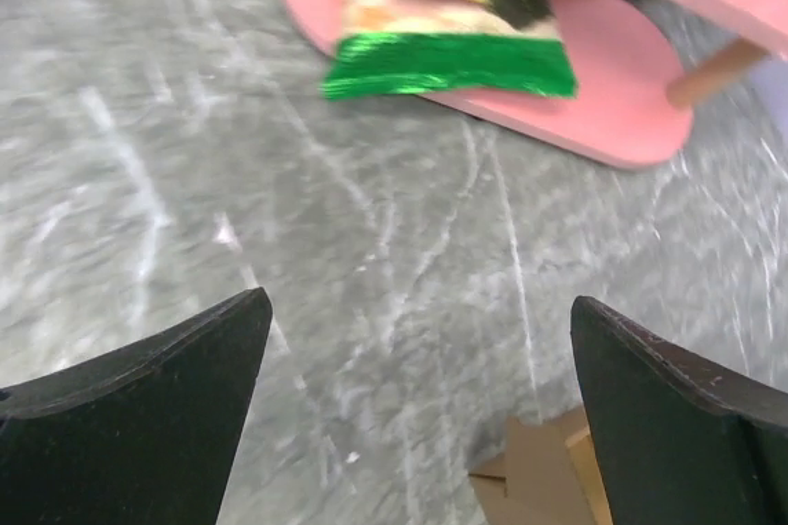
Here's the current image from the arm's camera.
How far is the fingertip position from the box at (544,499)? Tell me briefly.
The box at (544,499) sits 18.9 cm from the gripper's fingertips.

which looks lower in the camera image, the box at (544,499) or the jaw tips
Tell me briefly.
In the camera image, the box at (544,499) appears lower than the jaw tips.

